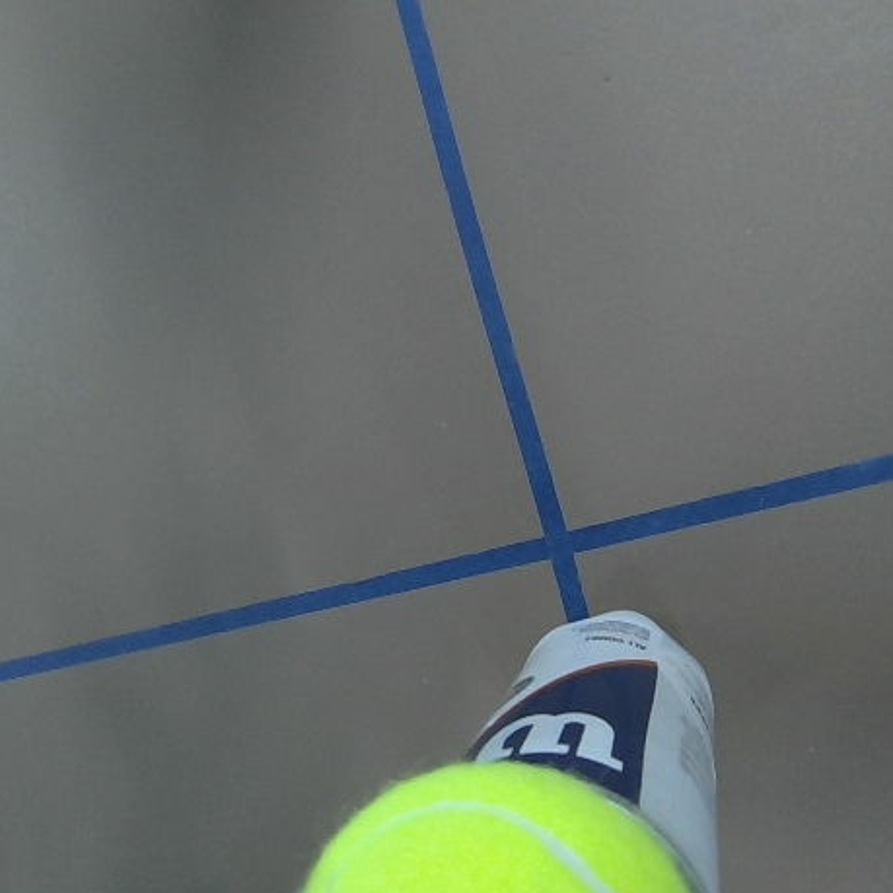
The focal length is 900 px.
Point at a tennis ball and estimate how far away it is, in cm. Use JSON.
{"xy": [497, 847], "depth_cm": 13.4}
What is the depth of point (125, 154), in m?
0.46
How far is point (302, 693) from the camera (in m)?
0.43
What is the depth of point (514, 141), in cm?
39.2
